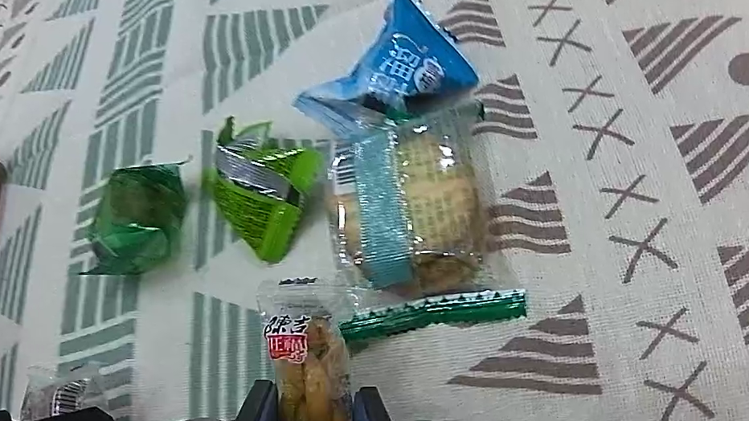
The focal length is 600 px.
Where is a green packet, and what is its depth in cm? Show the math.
Position in the image: (261, 178)
Opposite edges: (213, 170), (303, 207)
Size in pixels = √((303 - 213)² + (207 - 170)²) = 97 px
True size ≈ 3.6 cm
Distance = focal length · true size / size in pixels = 600 · 3.6 / 97 = 22.3 cm
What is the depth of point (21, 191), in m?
0.33
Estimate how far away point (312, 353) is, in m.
0.13
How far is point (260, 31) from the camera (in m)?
0.28
